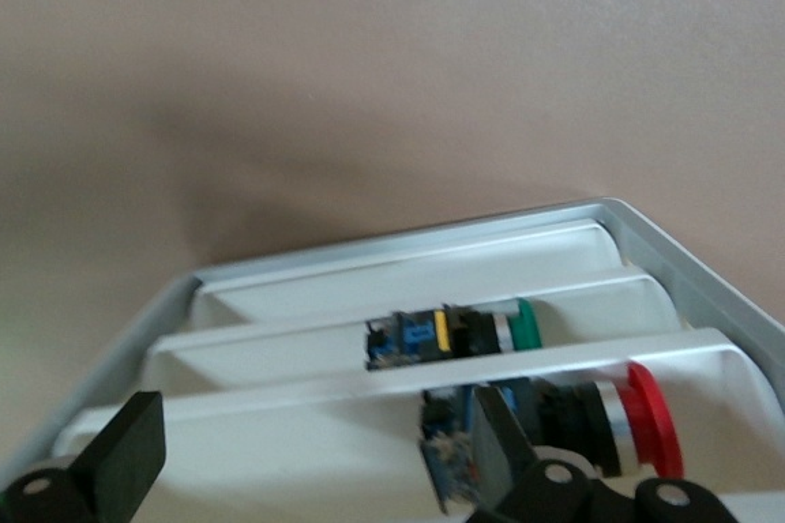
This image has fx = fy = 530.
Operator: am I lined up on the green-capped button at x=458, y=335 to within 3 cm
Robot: No
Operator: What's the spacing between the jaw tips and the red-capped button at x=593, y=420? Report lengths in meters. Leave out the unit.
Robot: 0.08
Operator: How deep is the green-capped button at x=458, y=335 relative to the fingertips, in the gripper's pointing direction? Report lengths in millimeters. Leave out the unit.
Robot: 63
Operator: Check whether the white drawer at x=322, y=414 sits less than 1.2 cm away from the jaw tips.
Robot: No
